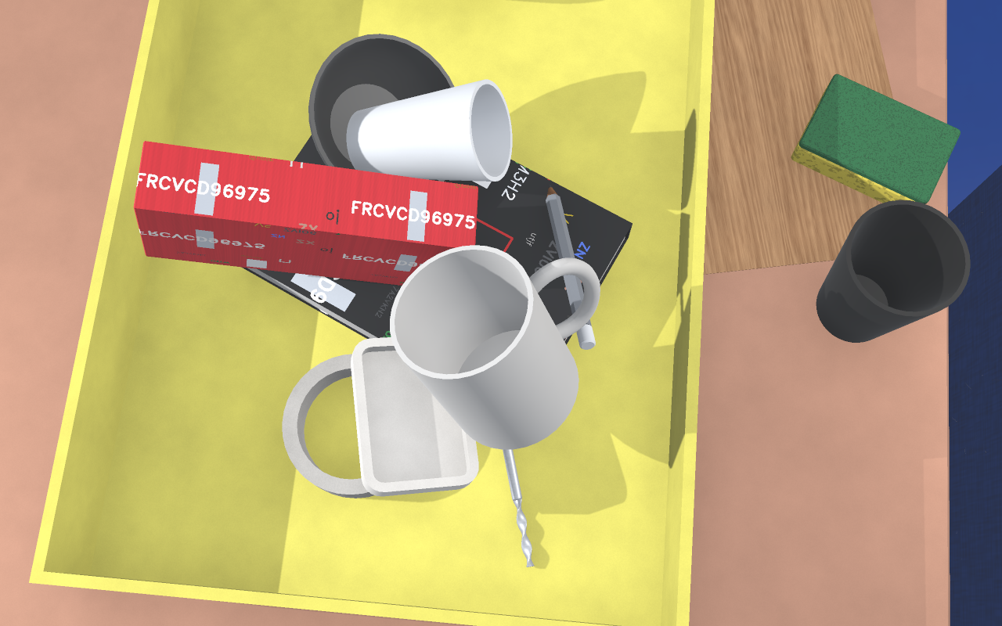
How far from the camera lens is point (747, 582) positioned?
2.309 feet

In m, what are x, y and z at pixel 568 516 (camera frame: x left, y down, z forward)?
(-0.046, 0.138, 0.715)

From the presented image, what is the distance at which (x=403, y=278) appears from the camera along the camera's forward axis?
70.7 centimetres

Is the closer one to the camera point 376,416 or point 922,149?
point 376,416

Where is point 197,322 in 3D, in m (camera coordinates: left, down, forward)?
(0.219, 0.007, 0.757)

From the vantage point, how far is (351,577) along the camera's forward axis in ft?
2.317

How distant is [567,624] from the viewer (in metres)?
0.627

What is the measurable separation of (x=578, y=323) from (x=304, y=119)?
29.0 cm

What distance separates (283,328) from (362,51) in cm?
20.3

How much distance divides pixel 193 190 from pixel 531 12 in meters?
0.333

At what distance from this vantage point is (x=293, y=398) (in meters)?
0.716

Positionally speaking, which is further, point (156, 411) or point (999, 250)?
point (999, 250)

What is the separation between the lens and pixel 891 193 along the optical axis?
755 millimetres

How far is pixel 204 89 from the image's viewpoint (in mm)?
808

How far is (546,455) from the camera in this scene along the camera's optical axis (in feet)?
2.383

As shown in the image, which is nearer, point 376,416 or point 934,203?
point 376,416

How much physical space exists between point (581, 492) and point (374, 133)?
0.917 ft

